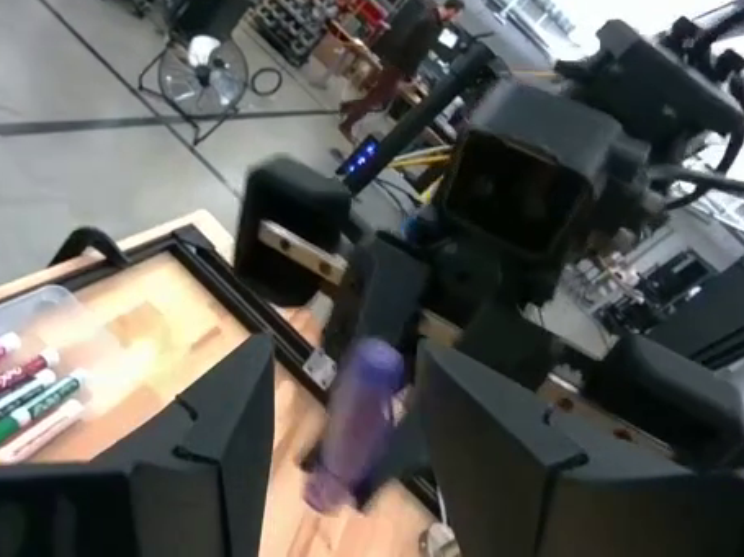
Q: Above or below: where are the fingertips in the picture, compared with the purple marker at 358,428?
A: The fingertips appear above the purple marker at 358,428 in the picture.
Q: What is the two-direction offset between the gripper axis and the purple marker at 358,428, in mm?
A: In the gripper's frame, pointing the fingers straight at the purple marker at 358,428 calls for a shift of 5 millimeters to the right and 36 millimeters down.
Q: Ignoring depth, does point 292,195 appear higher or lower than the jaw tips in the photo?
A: In the photo, point 292,195 appears higher than the jaw tips.
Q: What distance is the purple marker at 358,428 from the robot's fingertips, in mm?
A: The distance separating the purple marker at 358,428 from the fingertips is 44 millimeters.
